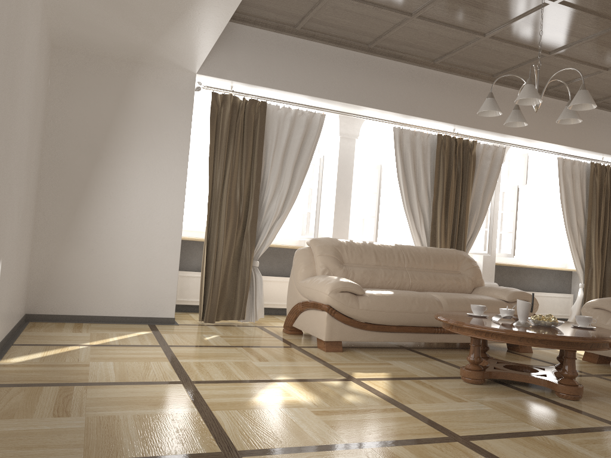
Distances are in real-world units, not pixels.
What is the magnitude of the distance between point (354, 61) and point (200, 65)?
1688mm

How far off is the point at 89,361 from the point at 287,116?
316 cm

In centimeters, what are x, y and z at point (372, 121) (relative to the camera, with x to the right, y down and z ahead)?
(77, -124, 607)

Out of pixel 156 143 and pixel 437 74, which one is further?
pixel 437 74

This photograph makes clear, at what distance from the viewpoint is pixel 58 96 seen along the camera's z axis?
4.44m

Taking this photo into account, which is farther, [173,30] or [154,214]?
[154,214]

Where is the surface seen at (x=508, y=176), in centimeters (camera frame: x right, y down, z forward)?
(269, -69, 703)

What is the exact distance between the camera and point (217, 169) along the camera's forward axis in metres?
5.05

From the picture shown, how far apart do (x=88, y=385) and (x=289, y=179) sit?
3.14 metres

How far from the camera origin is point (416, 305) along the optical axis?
14.1 feet

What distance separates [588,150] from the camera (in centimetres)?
668

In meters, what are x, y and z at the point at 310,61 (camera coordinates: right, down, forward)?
(0.05, -1.67, 5.29)

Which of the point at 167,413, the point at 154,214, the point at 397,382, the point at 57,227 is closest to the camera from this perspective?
the point at 167,413

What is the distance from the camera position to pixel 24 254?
3.89 meters

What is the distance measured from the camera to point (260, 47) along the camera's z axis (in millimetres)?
5096

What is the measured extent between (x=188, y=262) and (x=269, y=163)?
1.42 metres

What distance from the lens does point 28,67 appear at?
3.25 metres

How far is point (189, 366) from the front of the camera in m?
3.21

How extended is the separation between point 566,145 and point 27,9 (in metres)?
5.97

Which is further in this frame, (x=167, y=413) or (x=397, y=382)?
(x=397, y=382)

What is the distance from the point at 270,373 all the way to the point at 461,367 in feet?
4.06

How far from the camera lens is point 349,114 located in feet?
18.2

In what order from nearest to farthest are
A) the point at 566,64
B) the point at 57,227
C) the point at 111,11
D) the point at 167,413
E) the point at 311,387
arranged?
the point at 167,413, the point at 311,387, the point at 111,11, the point at 57,227, the point at 566,64
